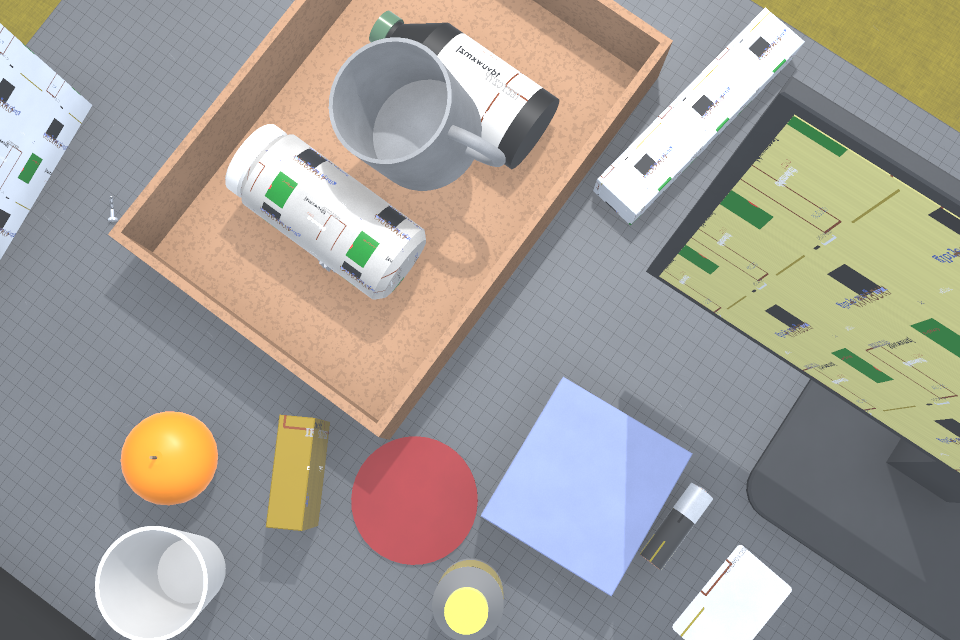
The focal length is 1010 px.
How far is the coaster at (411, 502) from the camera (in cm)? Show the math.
Physical span ≈ 10.1 cm
Edges: (369, 545), (459, 455)
Apparent span = sqrt((459 - 369)^2 + (545 - 455)^2) = 127 px
Depth = focal length * physical span / apparent span = 1010 * 10.1 / 127 = 80.3 cm
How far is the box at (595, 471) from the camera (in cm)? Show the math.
Physical span ≈ 12.0 cm
Edges: (546, 555), (628, 416)
Apparent span = sqrt((628 - 546)^2 + (555 - 416)^2) = 161 px
Depth = focal length * physical span / apparent span = 1010 * 12.0 / 161 = 75.3 cm
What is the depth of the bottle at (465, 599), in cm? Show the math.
Physical span ≈ 5.0 cm
Edges: (433, 599), (503, 599)
Apparent span = 503 - 433 = 70 px
Depth = focal length * physical span / apparent span = 1010 * 5.0 / 70 = 72.1 cm
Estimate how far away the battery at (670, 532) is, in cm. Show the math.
Physical span ≈ 7.0 cm
Edges: (650, 561), (703, 489)
Apparent span = sqrt((703 - 650)^2 + (561 - 489)^2) = 89 px
Depth = focal length * physical span / apparent span = 1010 * 7.0 / 89 = 79.4 cm
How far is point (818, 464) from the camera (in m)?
0.80
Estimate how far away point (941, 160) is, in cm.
84.3
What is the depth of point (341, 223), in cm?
75.7
